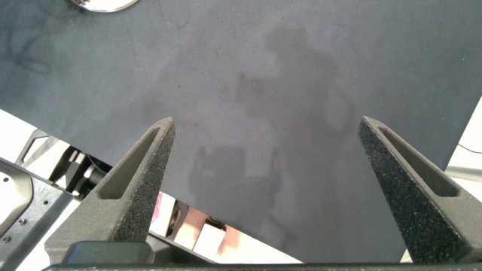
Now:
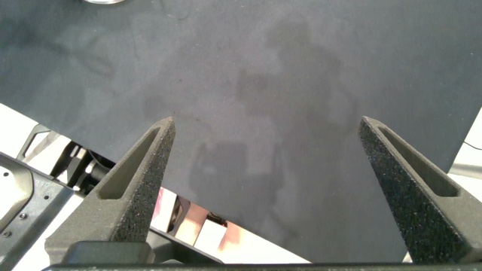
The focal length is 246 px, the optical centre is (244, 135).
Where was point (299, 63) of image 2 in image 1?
[295, 69]
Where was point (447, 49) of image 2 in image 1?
[439, 54]
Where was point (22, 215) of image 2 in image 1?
[21, 220]
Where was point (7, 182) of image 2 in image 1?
[7, 187]
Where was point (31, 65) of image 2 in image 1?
[32, 72]
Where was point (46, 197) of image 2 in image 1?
[45, 202]
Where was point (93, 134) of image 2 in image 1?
[93, 139]
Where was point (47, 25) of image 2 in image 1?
[47, 32]
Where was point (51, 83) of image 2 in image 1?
[51, 89]
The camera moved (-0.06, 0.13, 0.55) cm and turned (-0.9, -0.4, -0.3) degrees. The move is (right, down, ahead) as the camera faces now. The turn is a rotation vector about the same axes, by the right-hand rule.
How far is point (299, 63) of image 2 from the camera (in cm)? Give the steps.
Match in image 1: (295, 69)
Lens distortion: small
Without the rotation = (295, 69) rotated by (0.9, 0.4, 0.3) degrees = (297, 65)
Parallax in x = 297 - 299 = -2 px, too small to triangulate
Depth ~ 34.8 cm
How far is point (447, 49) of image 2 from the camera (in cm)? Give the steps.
Match in image 1: (439, 54)
Lens distortion: small
Without the rotation = (439, 54) rotated by (0.9, 0.4, 0.3) degrees = (443, 50)
Parallax in x = 443 - 447 = -4 px, too small to triangulate
Depth ~ 36.2 cm
